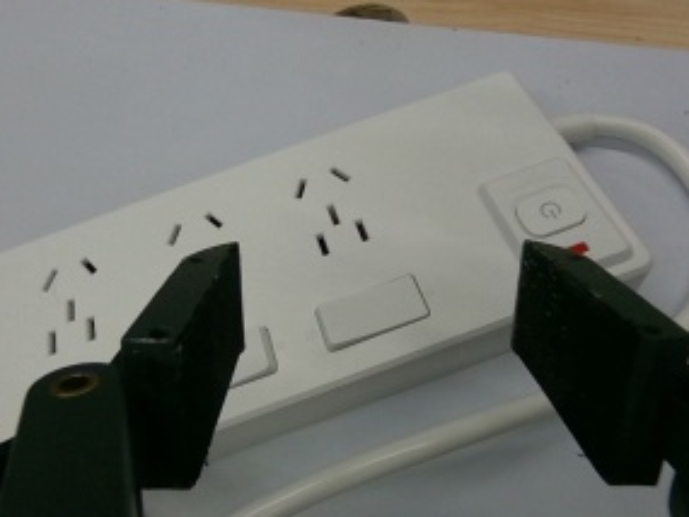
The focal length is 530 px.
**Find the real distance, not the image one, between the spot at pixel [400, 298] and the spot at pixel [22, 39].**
275mm

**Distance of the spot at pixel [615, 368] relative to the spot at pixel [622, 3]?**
252mm

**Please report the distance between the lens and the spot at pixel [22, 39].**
286mm

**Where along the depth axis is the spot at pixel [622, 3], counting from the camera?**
258mm

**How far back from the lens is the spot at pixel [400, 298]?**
146mm

